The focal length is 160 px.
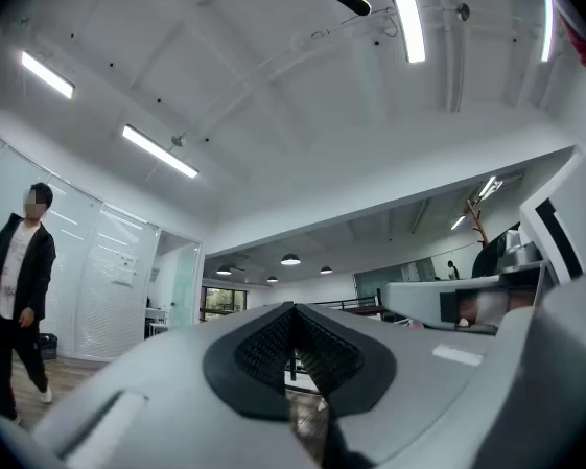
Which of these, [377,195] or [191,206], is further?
[191,206]

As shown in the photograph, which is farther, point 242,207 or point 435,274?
point 435,274

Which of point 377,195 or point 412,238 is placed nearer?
point 377,195

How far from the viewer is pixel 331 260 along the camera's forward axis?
25.246ft

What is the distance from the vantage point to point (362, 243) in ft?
23.876

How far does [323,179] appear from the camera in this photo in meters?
2.383

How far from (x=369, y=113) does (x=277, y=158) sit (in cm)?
192.2

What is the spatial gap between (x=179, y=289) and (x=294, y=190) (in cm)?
338.6

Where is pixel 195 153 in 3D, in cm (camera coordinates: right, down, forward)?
(-186.4, -155.1, 251.6)

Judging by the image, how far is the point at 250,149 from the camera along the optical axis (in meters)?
2.751

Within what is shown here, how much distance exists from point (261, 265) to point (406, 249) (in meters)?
6.878

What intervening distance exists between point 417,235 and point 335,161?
650.7 cm

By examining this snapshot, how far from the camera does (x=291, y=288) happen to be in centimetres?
810.6

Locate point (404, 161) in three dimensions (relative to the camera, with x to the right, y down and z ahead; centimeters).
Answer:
(155.7, -100.3, 179.5)

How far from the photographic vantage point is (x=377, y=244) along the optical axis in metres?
6.967

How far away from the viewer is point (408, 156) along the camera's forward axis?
70.13 inches

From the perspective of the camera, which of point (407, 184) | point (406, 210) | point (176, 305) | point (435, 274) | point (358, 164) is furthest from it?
point (435, 274)

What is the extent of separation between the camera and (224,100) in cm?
183.7

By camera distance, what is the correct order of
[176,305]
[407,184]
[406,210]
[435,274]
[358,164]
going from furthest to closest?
[435,274] → [406,210] → [176,305] → [358,164] → [407,184]

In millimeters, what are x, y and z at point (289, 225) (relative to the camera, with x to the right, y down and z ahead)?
(-48, -145, 2411)

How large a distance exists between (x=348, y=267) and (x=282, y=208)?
581.3cm

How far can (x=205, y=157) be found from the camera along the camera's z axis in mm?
2637

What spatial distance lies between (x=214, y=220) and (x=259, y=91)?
115.25 inches
